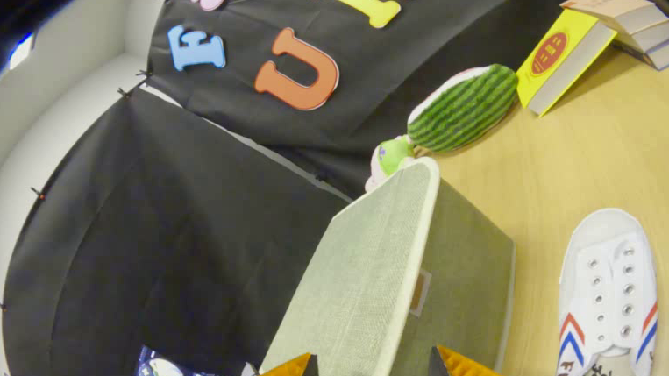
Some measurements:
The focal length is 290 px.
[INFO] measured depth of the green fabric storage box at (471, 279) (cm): 20.9
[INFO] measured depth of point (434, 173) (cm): 22.9
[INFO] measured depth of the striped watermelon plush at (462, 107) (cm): 50.7
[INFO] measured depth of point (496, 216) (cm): 35.6
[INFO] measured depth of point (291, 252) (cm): 112.7
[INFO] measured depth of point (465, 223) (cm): 23.2
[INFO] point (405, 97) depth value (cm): 85.0
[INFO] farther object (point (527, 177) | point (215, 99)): point (215, 99)
